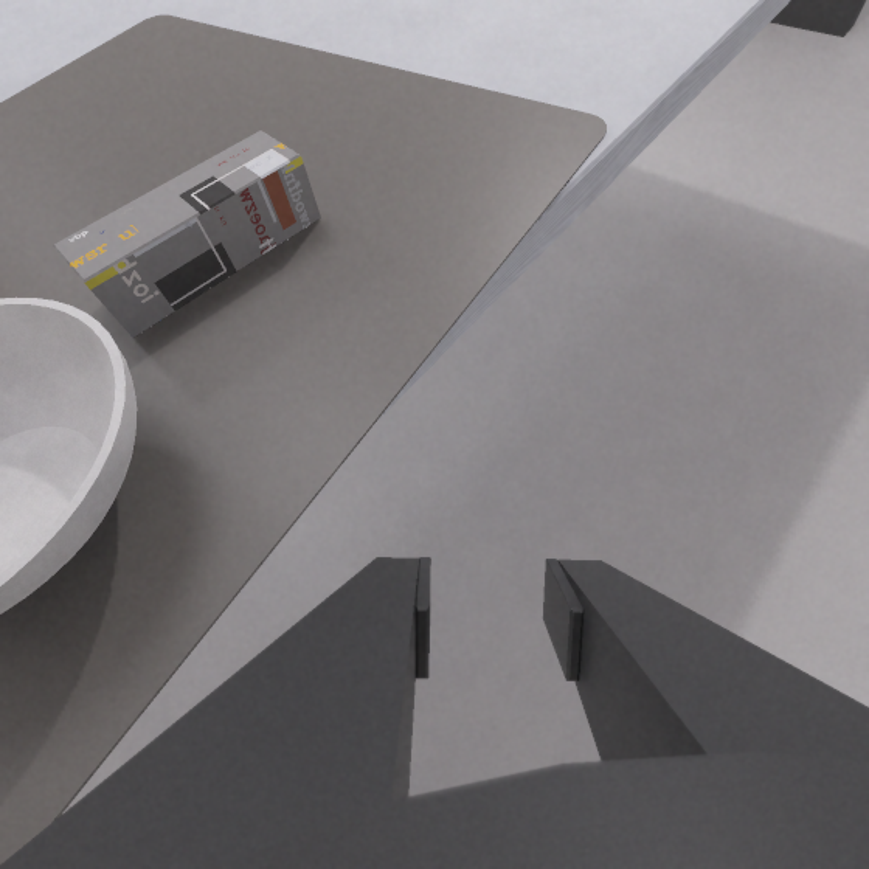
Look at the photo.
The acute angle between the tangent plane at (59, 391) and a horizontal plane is 41 deg.
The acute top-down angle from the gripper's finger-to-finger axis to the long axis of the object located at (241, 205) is 44 deg.
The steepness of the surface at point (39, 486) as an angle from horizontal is 0 deg.
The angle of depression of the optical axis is 59 deg.
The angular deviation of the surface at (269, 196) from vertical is 0 deg.
